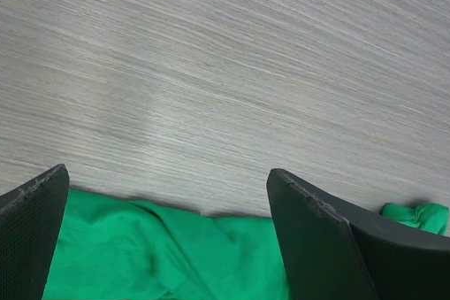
### Is the green cloth at 430,217 left or right of the gripper, and by how much? In mm, please.
294 millimeters to the right

### In gripper-forward terms, how far away is the green cloth at 430,217 from the tips? In mm, please.
Approximately 92 millimeters

